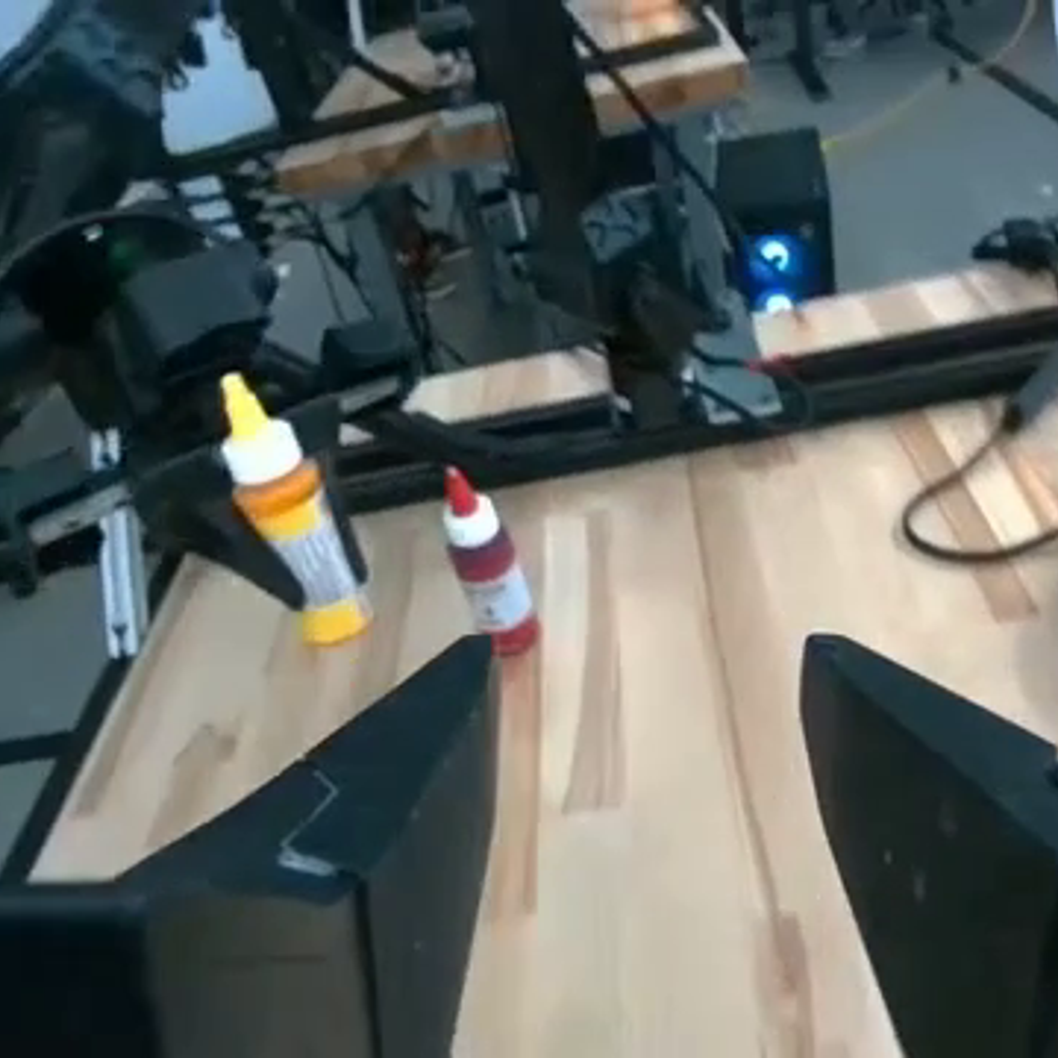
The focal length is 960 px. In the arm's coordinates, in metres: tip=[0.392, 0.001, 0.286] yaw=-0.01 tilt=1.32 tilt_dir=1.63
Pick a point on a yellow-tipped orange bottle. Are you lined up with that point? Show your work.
Yellow-tipped orange bottle: at (280, 498)
Spot straight below the gripper: below the picture
Offset right in the picture: about -0.153 m
Offset up in the picture: about 0.223 m
Picture right, in the arm's axes = (cos(yaw), sin(yaw)) = (cos(-0.01), sin(-0.01)) = (1.000, -0.010)
Picture up, in the arm's axes = (-sin(yaw), cos(yaw)) = (0.010, 1.000)
Move = offset right * picture right + offset up * picture up = -0.153 * (1.000, -0.010) + 0.223 * (0.010, 1.000) = (-0.151, 0.225) m
Target = tip + move = (0.392, 0.001) + (-0.151, 0.225) = (0.241, 0.226) m
Distance to move = sqrt((-0.151)^2 + 0.225^2) = 0.271 m
Lined up (within 0.02 m)? 0.271 >= 0.02, so no
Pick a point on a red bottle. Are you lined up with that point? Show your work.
Red bottle: at (483, 553)
Spot straight below the gripper: below the picture
Offset right in the picture: about -0.119 m
Offset up in the picture: about 0.328 m
Picture right, in the arm's axes = (cos(yaw), sin(yaw)) = (cos(-0.01), sin(-0.01)) = (1.000, -0.010)
Picture up, in the arm's axes = (-sin(yaw), cos(yaw)) = (0.010, 1.000)
Move = offset right * picture right + offset up * picture up = -0.119 * (1.000, -0.010) + 0.328 * (0.010, 1.000) = (-0.116, 0.329) m
Target = tip + move = (0.392, 0.001) + (-0.116, 0.329) = (0.276, 0.330) m
Distance to move = sqrt((-0.116)^2 + 0.329^2) = 0.349 m
Lined up (within 0.02 m)? 0.349 >= 0.02, so no
